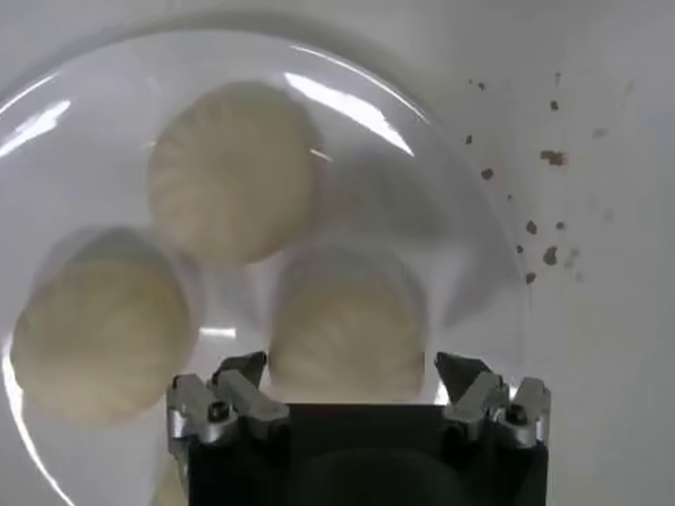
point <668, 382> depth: 10 in
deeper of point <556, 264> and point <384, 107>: point <556, 264>
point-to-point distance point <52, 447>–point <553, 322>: 11 in
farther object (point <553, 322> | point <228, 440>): point <553, 322>
